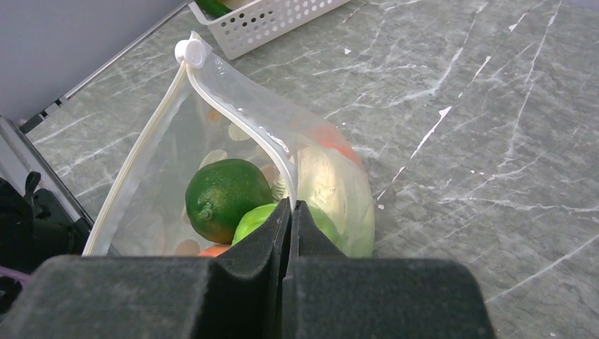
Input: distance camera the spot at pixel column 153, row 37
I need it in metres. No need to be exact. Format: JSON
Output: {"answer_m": 0.56}
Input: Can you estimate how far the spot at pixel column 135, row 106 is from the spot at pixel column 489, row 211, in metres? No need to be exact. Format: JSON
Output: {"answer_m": 0.53}
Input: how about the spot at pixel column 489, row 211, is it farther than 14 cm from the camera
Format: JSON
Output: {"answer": true}
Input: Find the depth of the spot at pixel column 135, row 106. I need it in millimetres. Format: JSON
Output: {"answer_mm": 490}
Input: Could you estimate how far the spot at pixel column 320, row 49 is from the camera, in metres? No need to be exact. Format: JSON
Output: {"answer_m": 0.49}
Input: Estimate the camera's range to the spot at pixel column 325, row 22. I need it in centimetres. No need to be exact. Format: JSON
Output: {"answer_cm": 52}
